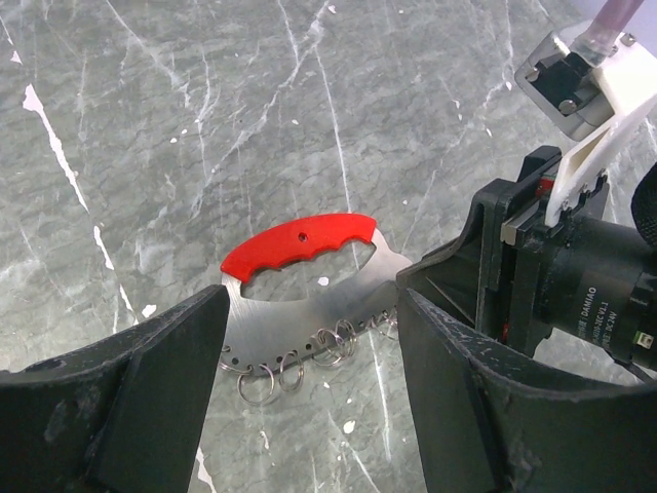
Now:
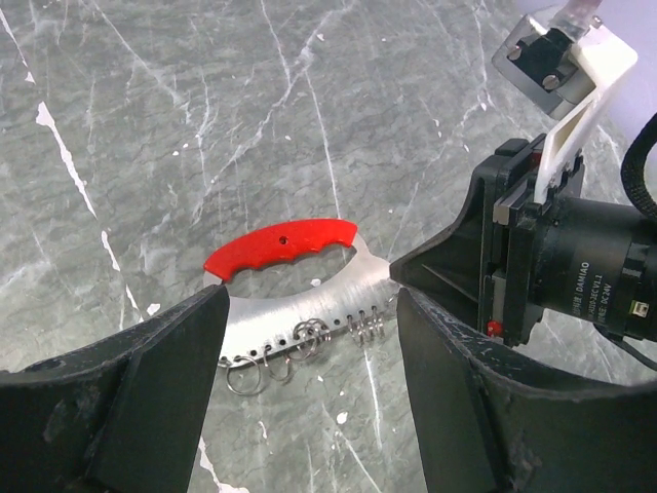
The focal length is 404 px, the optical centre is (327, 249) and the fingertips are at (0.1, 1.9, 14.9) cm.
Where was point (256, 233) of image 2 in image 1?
[271, 230]
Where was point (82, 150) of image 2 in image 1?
[73, 137]
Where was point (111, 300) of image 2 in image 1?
[104, 301]
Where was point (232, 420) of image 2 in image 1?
[232, 430]
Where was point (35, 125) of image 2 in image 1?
[22, 111]
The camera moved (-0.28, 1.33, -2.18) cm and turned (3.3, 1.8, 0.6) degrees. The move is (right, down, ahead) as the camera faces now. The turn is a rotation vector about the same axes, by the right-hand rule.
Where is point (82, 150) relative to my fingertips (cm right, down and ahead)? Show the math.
Same point in image 1: (73, 137)
Lens distortion: small
With the camera's turn undone = (73, 137) rotated by (-3.3, -1.8, -0.6) degrees = (58, 162)
Parallax in x = 58 − 82 = -24 px
Pixels from centre = 58 − 327 = -269 px
Depth = (focal length × move right − pixels from centre × move ahead) / parallax = (404 × (-0.28) − (-269) × (-2.18)) / (-24) = (-113.12 − 586.42) / (-24) = -699.54 / (-24) = 29.1 cm
Right of the camera ≈ -17.9 cm
Down from the camera ≈ -7.2 cm
From the fingertips = (right, down, depth) − fingertips = (-17.9, -7.2, 29.1) − (0.1, 1.9, 14.9) = (-18.0, -9.1, 14.2) cm
If I closed now, would that point be between the fingertips? no
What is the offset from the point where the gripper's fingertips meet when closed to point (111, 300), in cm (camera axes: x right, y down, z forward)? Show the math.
Same point in image 1: (104, 301)
Lens distortion: small
With the camera's turn undone = (104, 301) rotated by (-3.3, -1.8, -0.6) degrees = (86, 329)
Parallax in y = 329 − 300 = 29 px
Pixels from centre = 329 − 249 = 80 px
Depth = (focal length × move down − pixels from centre × move ahead) / parallax = (404 × 1.33 − 80 × (-2.18)) / 29 = (537.32 − (-174.4)) / 29 = 711.72 / 29 = 24.5 cm
Right of the camera ≈ -13.3 cm
Down from the camera ≈ 3.1 cm
From the fingertips = (right, down, depth) − fingertips = (-13.3, 3.1, 24.5) − (0.1, 1.9, 14.9) = (-13.4, 1.2, 9.6) cm
If I closed now, would that point be between the fingertips? no
